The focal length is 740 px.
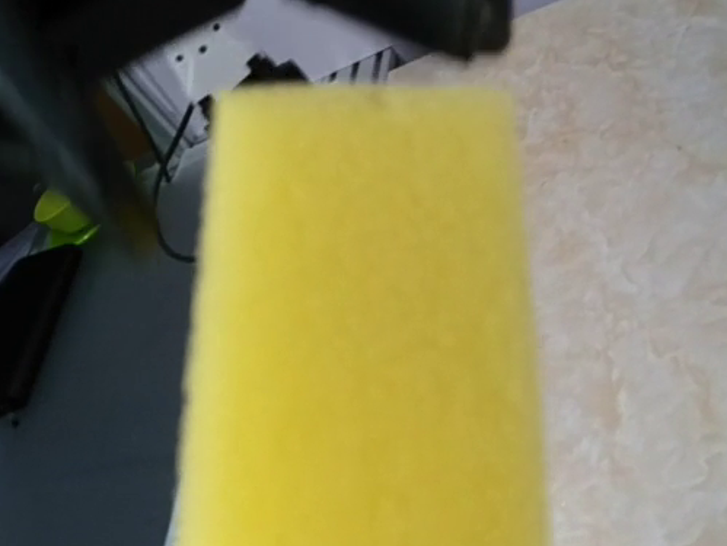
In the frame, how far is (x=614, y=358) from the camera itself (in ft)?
1.316

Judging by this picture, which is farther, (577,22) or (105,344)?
(105,344)

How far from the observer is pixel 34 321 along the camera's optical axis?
784 millimetres

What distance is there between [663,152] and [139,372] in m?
0.470

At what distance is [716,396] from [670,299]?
71 millimetres

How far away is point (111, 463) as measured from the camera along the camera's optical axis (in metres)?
0.586

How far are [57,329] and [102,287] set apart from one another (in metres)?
0.071

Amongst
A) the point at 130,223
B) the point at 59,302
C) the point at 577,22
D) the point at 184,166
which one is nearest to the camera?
the point at 130,223

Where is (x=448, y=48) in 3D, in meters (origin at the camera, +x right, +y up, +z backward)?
(0.013, 0.035, -0.114)

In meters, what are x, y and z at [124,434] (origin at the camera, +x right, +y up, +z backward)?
(-0.201, -0.135, -0.602)

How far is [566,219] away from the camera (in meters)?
0.490

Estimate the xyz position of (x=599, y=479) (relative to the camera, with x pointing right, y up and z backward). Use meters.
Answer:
(0.120, -0.105, -0.360)

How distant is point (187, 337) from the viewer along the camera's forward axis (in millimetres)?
644

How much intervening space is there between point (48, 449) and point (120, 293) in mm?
184

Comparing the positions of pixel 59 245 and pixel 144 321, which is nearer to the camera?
pixel 144 321

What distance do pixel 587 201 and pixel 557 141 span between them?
0.077 meters

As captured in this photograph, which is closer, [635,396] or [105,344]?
[635,396]

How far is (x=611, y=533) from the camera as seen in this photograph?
338mm

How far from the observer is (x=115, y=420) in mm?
623

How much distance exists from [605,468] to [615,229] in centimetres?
16.5

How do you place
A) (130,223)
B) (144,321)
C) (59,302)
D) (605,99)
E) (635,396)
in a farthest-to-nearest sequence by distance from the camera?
(59,302) → (144,321) → (605,99) → (635,396) → (130,223)

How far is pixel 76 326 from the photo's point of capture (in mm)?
774

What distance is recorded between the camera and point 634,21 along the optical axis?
0.591 metres
